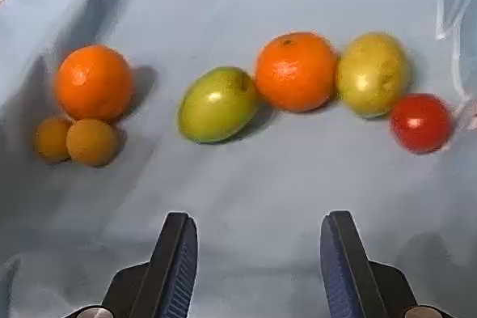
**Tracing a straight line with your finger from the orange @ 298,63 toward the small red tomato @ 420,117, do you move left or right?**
Right.

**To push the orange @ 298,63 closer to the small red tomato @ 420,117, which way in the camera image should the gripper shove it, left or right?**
Right.

